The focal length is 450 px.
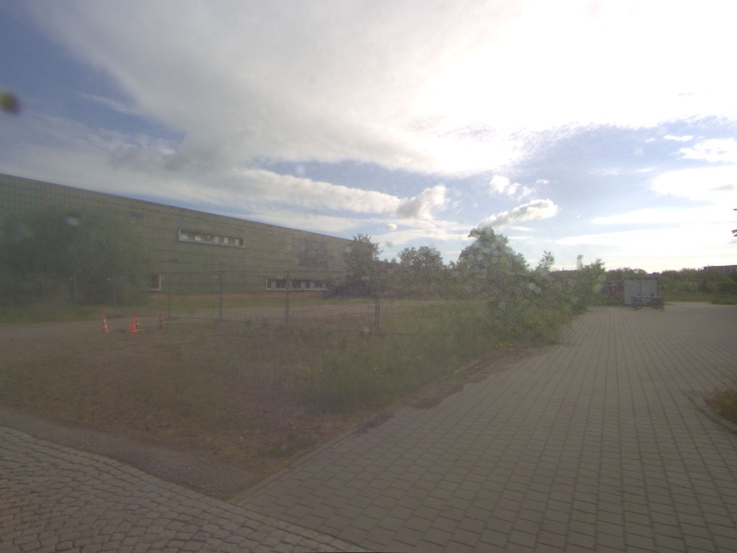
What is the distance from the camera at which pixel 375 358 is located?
8.00 m

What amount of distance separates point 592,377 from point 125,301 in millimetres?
27524

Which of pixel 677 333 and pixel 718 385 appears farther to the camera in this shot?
pixel 677 333

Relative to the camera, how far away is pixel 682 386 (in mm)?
7086

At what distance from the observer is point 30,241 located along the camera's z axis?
2830 cm

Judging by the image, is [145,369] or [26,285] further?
[26,285]

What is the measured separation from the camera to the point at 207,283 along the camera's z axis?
5539 cm

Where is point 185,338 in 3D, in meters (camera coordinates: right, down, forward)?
(-5.25, 1.70, 12.76)

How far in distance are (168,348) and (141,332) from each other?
3611 mm

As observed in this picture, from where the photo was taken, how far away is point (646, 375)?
314 inches

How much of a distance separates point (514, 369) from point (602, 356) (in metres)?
2.97

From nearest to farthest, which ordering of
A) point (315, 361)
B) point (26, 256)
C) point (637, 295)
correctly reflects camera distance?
point (315, 361)
point (26, 256)
point (637, 295)

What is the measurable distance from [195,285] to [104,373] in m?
48.7

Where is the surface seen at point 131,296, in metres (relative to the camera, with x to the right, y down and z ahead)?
(-15.16, 1.22, 28.39)

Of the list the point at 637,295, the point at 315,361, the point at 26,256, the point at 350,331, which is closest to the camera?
the point at 315,361

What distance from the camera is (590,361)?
944 cm

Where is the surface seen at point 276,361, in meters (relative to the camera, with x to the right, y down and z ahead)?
(-1.85, 1.65, 8.99)

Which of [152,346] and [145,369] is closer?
[145,369]

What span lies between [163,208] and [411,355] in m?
48.1

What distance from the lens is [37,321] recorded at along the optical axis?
59.9 feet

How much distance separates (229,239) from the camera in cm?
5925

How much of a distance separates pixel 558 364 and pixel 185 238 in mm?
50811

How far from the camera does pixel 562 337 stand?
46.0ft
